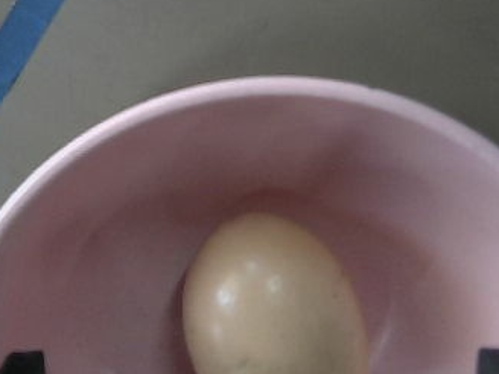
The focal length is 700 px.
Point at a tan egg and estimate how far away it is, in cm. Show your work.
Pixel: (274, 323)
Edges: (194, 363), (355, 299)
Size in the image = √((355 - 194)² + (363 - 299)²) = 173 px
Real size ≈ 4.3 cm
Distance = focal length × real size / size in the image = 700 × 4.3 / 173 = 17.4 cm
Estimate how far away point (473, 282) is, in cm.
16.2
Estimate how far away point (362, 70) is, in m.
0.181
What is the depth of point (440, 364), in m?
0.175
